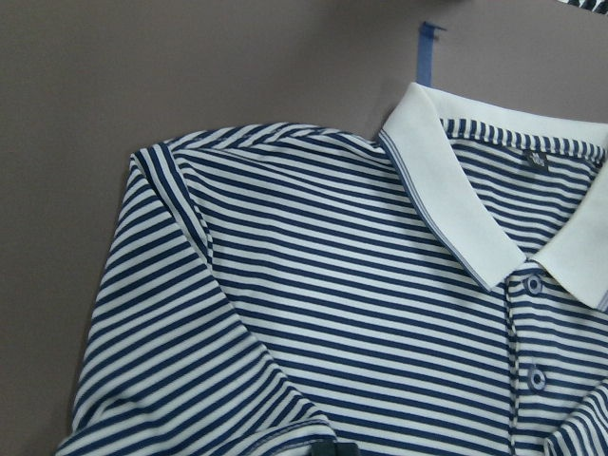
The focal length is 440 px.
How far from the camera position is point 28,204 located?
0.663 feet

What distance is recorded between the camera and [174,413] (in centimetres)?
18.1

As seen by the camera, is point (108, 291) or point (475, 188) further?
point (475, 188)

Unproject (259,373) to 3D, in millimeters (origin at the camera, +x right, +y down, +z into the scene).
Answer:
(-20, 63, 194)

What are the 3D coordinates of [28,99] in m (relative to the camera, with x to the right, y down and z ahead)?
(-0.135, -0.064, 0.215)

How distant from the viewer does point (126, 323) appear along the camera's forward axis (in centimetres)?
18.9

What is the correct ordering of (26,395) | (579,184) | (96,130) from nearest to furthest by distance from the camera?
(26,395) → (96,130) → (579,184)

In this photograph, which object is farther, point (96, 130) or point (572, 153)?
point (572, 153)

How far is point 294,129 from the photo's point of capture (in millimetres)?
233

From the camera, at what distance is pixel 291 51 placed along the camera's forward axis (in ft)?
0.847

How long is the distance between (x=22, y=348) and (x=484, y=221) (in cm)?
23.2

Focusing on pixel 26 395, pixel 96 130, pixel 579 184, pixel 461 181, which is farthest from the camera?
pixel 579 184

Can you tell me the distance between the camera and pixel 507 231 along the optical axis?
255mm

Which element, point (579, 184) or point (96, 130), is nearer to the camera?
point (96, 130)

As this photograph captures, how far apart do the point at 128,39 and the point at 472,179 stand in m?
0.207

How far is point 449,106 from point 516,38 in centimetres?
9.9

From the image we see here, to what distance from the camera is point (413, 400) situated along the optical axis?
211 millimetres

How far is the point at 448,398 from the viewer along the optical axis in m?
0.215

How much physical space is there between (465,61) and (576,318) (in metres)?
0.171

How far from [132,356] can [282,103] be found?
0.152 meters

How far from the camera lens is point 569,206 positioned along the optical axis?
26.7 cm

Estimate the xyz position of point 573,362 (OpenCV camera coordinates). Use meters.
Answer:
(0.145, 0.071, 0.238)

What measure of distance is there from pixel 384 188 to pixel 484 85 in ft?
0.364
